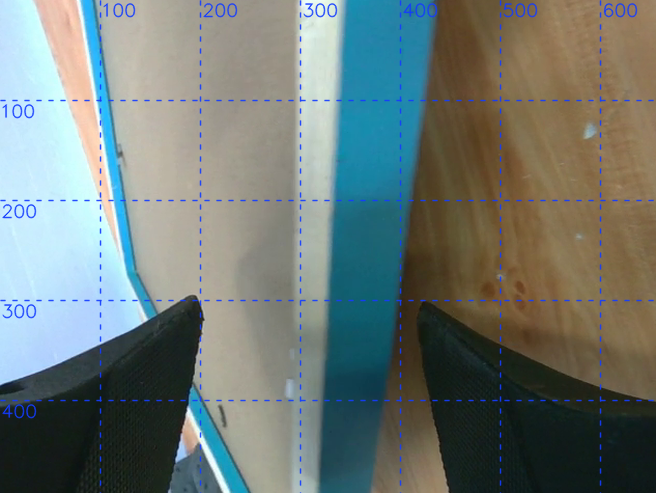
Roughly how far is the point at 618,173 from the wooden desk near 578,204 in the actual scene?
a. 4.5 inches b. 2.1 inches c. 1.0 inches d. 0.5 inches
d.
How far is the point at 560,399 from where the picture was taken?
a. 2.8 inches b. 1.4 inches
a.
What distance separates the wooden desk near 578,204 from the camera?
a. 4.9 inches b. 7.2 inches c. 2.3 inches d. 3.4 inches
a.
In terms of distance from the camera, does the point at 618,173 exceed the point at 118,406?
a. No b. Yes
b.
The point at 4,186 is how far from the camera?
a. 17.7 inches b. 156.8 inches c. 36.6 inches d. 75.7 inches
a.
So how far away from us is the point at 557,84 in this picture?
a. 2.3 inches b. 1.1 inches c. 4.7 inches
c.
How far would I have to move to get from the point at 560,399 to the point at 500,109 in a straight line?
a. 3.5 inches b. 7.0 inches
a.
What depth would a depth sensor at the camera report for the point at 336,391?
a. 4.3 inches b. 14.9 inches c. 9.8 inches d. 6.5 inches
a.
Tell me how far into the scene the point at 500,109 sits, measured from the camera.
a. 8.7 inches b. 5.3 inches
b.
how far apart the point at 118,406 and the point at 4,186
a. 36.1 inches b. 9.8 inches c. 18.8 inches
c.
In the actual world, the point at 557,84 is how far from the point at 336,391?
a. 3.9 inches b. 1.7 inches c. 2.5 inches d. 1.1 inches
a.
